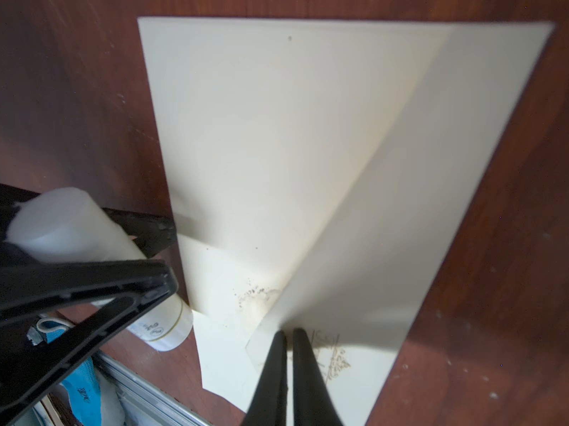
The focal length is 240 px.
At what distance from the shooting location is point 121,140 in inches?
4.45

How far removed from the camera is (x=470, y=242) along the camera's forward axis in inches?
2.60

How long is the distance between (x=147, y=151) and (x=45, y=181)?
116mm

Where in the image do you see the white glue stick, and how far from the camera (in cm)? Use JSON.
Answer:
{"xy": [72, 228], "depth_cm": 7.9}

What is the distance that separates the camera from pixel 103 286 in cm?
8.2

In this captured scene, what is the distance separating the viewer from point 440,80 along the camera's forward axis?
54mm

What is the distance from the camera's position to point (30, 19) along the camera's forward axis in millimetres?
105

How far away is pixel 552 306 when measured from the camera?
64mm

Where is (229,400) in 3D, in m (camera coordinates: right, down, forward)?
(-0.040, 0.131, 0.182)

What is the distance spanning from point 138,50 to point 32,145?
0.125m

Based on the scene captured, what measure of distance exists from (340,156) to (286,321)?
77mm

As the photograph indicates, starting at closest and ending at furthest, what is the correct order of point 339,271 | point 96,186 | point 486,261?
point 486,261 → point 339,271 → point 96,186

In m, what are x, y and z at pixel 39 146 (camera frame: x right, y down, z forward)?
(-0.150, -0.039, 0.149)

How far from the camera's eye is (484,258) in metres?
0.066

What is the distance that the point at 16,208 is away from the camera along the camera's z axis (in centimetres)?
9.2

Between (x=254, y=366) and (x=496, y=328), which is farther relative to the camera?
(x=254, y=366)

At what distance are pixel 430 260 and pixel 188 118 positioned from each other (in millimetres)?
95

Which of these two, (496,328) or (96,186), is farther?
(96,186)
